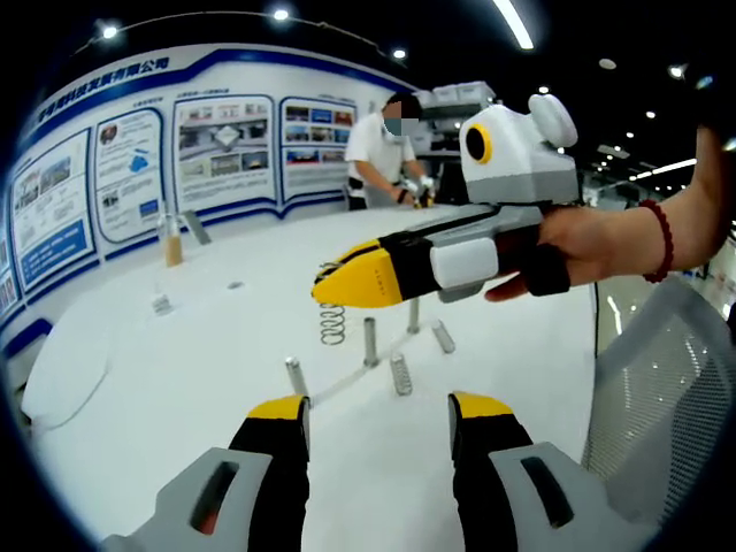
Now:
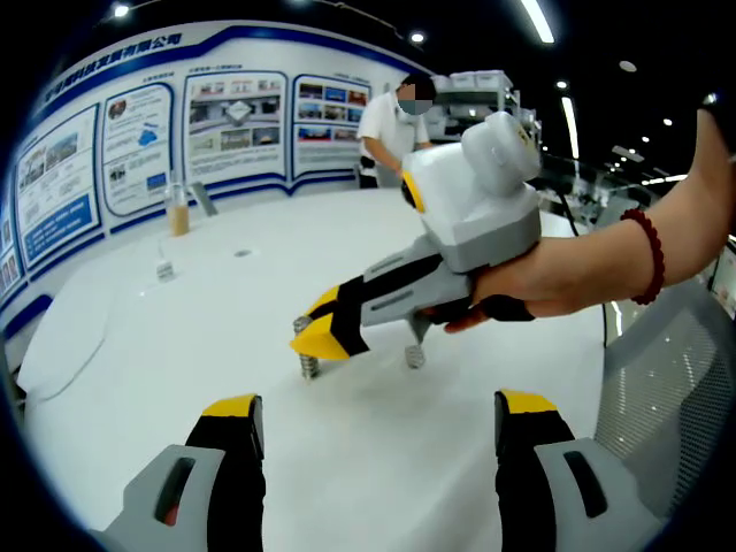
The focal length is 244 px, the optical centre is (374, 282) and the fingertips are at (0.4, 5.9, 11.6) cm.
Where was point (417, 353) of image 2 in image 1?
[405, 380]
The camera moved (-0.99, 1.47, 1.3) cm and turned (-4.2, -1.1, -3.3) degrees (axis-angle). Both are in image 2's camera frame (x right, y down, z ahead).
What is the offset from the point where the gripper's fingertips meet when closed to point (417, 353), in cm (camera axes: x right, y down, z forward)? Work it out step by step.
Match in image 1: (405, 380)
Lens distortion: small
With the camera's turn undone = (405, 380) rotated by (4.2, 1.1, 3.3) degrees = (404, 362)
Parallax in x = 404 - 417 = -13 px
Pixels from centre = 404 - 374 = 30 px
Depth = (focal length * move right - pixels from centre * move ahead) / parallax = (244 * (-0.99) - 30 * 1.3) / (-13) = (-241.56 - 39) / (-13) = -280.56 / (-13) = 21.6 cm
Right of the camera ≈ 4.0 cm
Down from the camera ≈ 6.6 cm
Offset = (right, down, depth) - fingertips = (4.0, 6.6, 21.6) - (0.4, 5.9, 11.6) = (3.6, 0.7, 10.0) cm
Would the fingertips close on that exact spot? no
